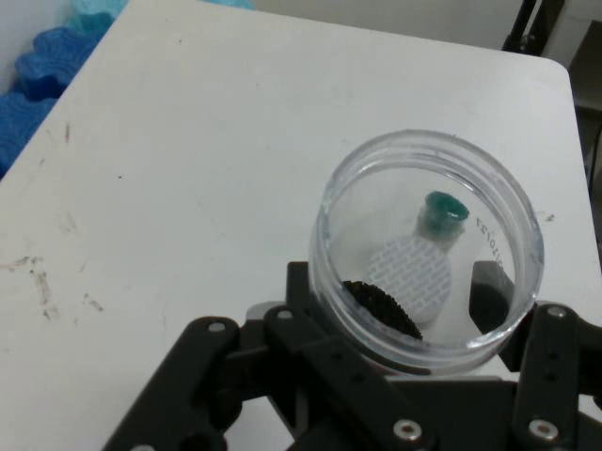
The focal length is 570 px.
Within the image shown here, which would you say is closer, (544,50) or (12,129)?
(12,129)

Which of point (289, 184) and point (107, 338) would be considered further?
point (289, 184)

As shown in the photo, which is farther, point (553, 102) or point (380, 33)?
point (380, 33)

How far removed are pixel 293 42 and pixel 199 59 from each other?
0.124m

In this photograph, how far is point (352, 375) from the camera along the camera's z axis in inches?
4.35

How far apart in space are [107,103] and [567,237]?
51.0 centimetres

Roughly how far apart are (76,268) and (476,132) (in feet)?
1.463

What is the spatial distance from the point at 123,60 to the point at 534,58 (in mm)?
519

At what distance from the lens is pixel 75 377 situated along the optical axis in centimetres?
45.3

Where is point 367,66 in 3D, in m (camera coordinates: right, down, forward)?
(0.082, -0.200, 0.716)

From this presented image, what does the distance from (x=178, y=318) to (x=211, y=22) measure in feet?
1.452

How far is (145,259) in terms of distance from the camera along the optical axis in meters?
0.523

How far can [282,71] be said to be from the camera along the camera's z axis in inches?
27.61

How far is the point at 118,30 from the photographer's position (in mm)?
734

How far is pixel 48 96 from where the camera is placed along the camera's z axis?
30.83 inches

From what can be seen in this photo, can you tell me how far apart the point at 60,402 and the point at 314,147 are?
34.8 centimetres

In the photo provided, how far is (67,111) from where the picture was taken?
25.14 inches

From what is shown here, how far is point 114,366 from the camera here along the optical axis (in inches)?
18.09

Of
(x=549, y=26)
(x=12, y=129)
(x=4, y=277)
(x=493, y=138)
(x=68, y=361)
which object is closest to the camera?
(x=68, y=361)

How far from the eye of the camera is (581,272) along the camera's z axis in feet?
1.764

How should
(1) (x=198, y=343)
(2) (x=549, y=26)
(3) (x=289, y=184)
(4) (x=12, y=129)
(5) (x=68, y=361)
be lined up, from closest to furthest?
(1) (x=198, y=343)
(5) (x=68, y=361)
(3) (x=289, y=184)
(4) (x=12, y=129)
(2) (x=549, y=26)

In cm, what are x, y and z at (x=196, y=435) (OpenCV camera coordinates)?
(-1.9, 3.7, 10.1)

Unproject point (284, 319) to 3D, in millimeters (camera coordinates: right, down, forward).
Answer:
(-4, 24, 143)
